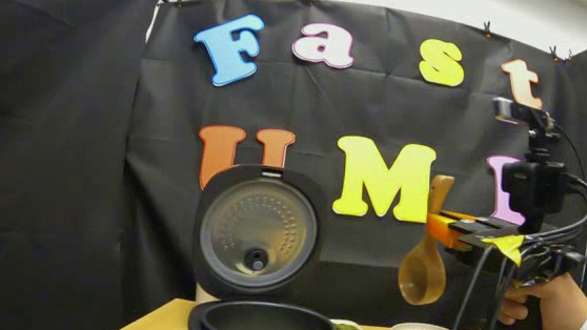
The camera sees pixel (x=308, y=78) at a depth of 1244mm.
Pixel (x=387, y=241) is farther from the camera than pixel (x=246, y=246) by 514mm.
The range from the camera to pixel (x=7, y=130) is 701mm.
The Euclidean distance from pixel (x=20, y=102) to pixel (x=246, y=246) measures 834mm.
For pixel (x=20, y=102) versus pixel (x=175, y=91), the deeper object is pixel (x=175, y=91).
The camera sees pixel (x=221, y=0) at a depth of 1324mm.
Measured point to point, pixel (x=221, y=0) and pixel (x=175, y=91) are 557mm apart.
